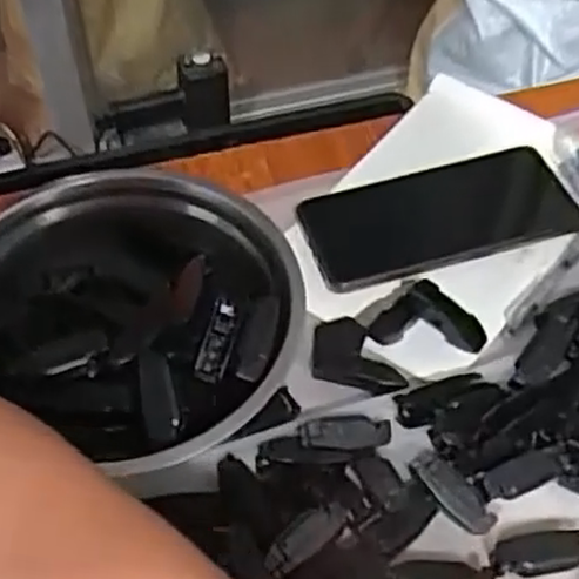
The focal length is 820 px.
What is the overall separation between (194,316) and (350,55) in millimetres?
1183

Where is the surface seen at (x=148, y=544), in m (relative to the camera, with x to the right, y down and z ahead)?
(-0.047, 0.085, 0.264)

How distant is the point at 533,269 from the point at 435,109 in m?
0.130

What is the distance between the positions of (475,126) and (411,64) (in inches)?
31.63

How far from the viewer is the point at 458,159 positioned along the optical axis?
56.8 cm

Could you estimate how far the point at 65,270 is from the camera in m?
0.480

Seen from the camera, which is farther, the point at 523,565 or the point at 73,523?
the point at 523,565

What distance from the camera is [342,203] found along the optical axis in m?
0.544

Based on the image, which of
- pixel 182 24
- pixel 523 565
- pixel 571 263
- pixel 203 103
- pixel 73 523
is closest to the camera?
pixel 73 523

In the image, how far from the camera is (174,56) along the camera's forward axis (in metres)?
1.417

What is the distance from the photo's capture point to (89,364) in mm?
426

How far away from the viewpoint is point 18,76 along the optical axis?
1486mm

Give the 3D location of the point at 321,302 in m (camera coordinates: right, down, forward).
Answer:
(0.019, 0.009, 0.506)

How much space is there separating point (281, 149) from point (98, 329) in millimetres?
230

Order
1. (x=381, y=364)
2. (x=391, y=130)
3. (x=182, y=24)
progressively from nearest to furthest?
(x=381, y=364) → (x=391, y=130) → (x=182, y=24)

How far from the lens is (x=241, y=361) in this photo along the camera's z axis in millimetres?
432

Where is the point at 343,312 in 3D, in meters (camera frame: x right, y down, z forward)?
(0.032, 0.015, 0.501)

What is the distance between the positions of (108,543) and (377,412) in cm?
21.3

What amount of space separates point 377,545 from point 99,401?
0.534 ft

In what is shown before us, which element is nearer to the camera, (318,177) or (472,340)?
(472,340)

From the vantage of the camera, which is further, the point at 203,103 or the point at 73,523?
the point at 203,103

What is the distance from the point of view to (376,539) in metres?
0.397

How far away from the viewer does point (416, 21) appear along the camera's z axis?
134.2 cm
